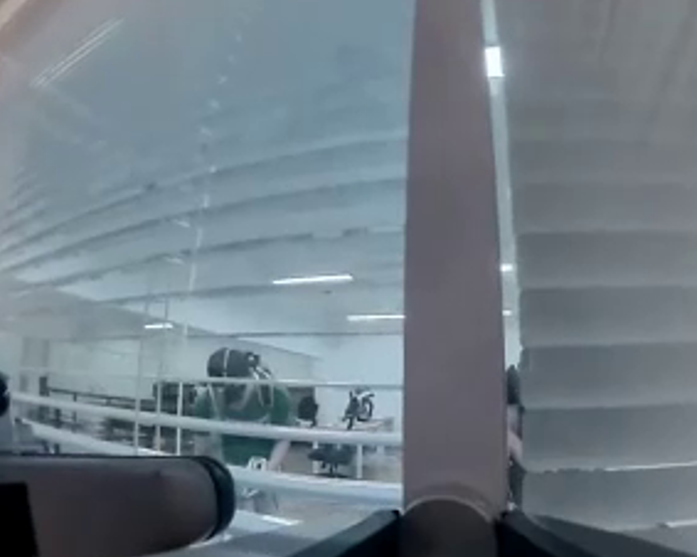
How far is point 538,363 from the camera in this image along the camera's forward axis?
124mm

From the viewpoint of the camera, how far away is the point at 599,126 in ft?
0.473

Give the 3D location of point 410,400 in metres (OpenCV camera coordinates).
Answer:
(0.017, 0.036, 0.106)

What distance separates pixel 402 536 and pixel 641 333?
0.114 meters

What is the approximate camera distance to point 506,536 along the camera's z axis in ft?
0.260

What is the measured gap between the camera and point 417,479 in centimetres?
9.9

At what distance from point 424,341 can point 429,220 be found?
3.9cm

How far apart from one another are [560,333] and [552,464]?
0.050 m

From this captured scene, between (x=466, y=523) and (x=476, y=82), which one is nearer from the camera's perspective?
(x=466, y=523)

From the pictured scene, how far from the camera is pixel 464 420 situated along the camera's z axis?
0.099m

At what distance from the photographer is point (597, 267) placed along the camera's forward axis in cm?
12.6

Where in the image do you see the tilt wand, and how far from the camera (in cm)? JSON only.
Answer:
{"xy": [454, 198], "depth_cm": 11.8}

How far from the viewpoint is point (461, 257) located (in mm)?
112

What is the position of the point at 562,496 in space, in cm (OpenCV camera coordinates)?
(7.5, 8.0, 10.5)

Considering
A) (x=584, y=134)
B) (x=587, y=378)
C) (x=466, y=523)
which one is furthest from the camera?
(x=584, y=134)

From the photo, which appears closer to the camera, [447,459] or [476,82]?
[447,459]

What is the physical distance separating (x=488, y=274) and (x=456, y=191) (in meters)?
0.031

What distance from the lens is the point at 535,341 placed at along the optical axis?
12.7cm
